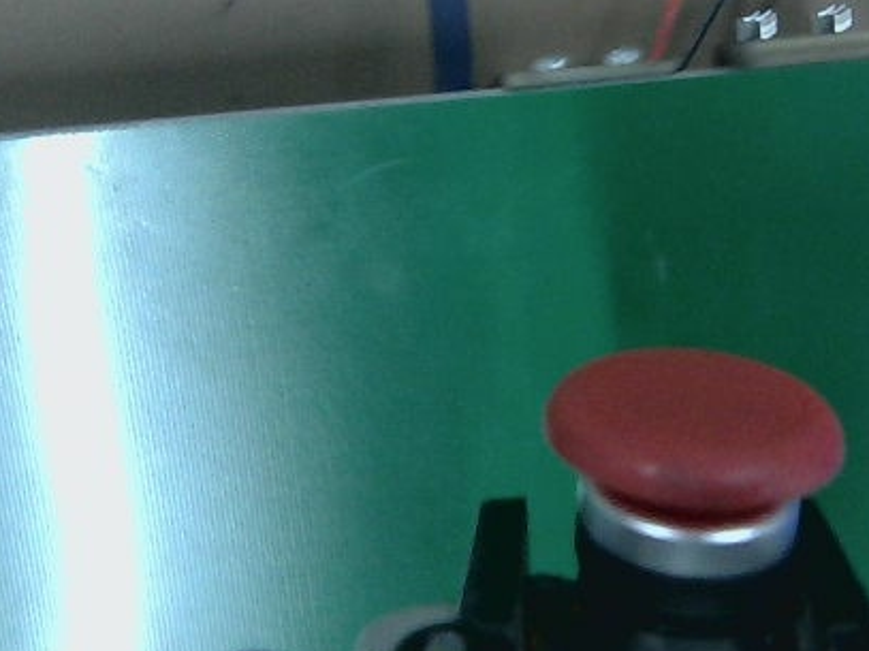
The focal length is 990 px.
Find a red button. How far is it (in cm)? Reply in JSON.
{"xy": [690, 436], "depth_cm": 13.5}
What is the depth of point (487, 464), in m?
0.205
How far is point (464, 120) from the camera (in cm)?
19.1
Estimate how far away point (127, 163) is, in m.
0.189
